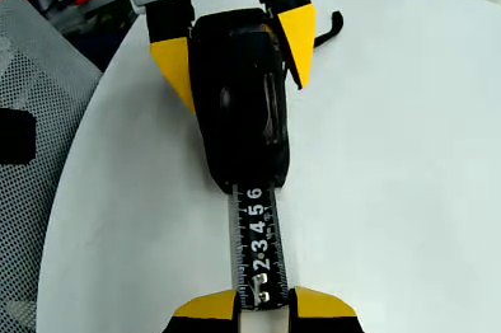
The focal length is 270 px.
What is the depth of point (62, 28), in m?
0.918
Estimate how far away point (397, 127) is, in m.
0.172
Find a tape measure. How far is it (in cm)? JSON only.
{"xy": [260, 277], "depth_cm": 11.4}
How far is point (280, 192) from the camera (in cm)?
15.5
